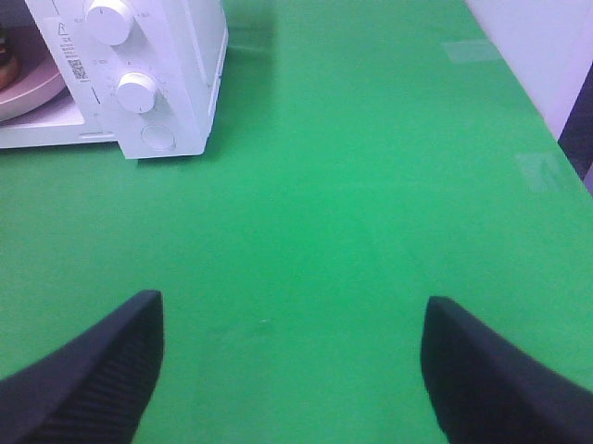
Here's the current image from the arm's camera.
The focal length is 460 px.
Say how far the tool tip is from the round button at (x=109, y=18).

36.7 centimetres

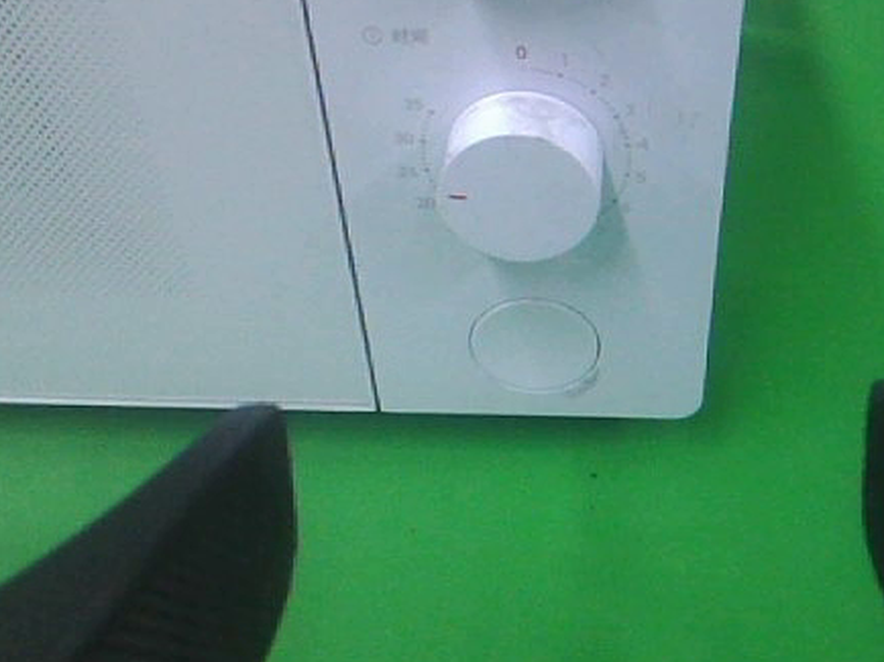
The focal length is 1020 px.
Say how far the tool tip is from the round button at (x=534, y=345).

15.6 centimetres

